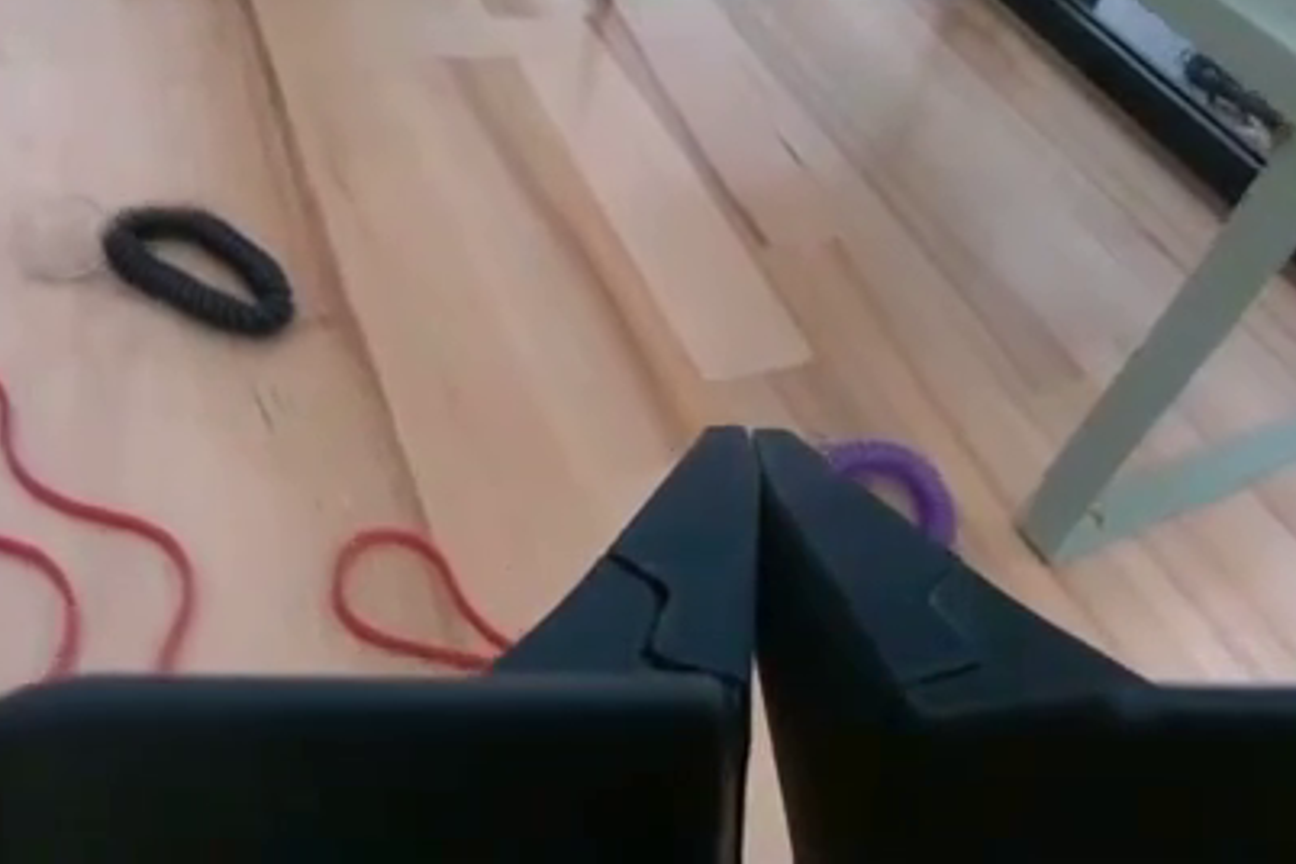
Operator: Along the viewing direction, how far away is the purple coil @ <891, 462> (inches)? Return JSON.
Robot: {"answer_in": 12}
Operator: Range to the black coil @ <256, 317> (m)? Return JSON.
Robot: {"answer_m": 0.29}
